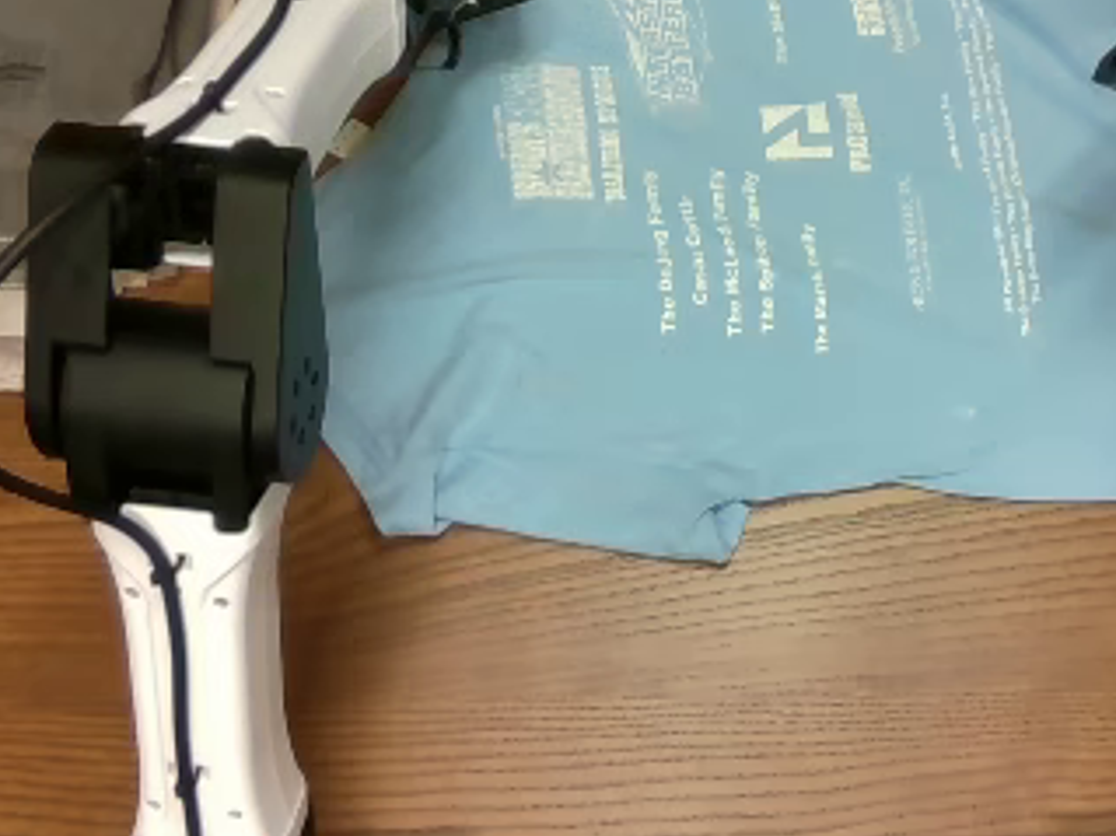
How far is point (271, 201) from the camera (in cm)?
54.2
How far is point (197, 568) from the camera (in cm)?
58.9
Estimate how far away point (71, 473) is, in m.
0.570
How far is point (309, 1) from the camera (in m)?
0.654
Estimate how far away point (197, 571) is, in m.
0.589
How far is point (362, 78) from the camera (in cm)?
68.7
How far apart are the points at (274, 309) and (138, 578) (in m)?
0.128
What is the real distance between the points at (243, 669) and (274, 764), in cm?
7.4
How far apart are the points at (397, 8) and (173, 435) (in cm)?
23.2
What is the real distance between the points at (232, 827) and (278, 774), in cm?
3.4
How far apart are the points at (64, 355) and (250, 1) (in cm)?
17.3
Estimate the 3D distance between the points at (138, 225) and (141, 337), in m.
0.046
